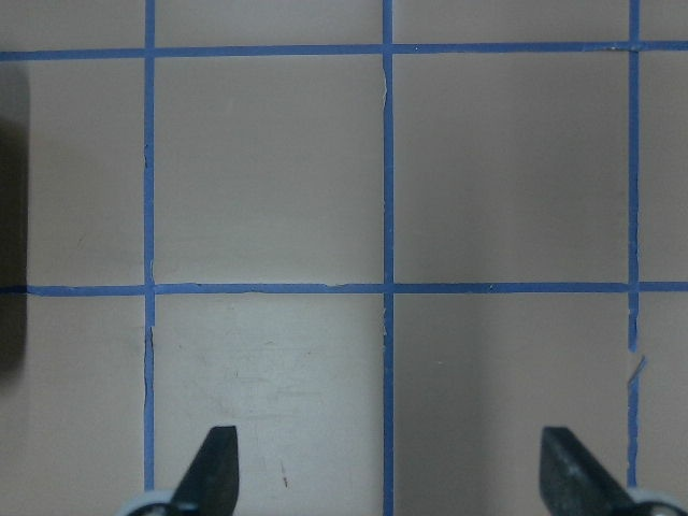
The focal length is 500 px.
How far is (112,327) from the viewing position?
1.647ft

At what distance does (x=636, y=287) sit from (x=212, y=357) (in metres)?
0.426

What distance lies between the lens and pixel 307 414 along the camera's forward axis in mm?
497

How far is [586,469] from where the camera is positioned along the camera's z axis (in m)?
0.119

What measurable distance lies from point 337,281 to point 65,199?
0.287 meters

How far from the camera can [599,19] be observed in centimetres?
49.1

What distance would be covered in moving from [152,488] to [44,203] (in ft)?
1.009

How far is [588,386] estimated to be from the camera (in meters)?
0.491

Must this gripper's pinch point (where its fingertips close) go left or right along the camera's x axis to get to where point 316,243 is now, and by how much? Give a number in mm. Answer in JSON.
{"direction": "left", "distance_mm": 43}

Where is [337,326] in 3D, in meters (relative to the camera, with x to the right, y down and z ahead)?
(-0.010, 0.066, 0.497)

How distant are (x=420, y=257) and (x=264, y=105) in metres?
0.217

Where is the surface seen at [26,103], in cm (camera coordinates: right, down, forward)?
(-32.6, -15.9, 50.5)

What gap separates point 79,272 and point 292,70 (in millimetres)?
296

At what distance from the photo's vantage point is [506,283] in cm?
49.3

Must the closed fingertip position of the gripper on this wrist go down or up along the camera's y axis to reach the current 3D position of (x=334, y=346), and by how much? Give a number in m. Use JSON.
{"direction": "down", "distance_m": 0.029}

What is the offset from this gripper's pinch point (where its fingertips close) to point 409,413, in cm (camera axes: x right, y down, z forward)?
(4.9, 9.5, 33.5)

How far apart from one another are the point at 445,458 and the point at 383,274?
0.192 m

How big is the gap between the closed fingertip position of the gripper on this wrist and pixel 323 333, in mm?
339

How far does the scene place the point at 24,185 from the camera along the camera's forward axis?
504mm

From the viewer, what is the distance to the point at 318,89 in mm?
498

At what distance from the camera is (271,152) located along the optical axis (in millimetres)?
499

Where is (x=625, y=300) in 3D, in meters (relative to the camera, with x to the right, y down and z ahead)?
(0.274, 0.040, 0.490)
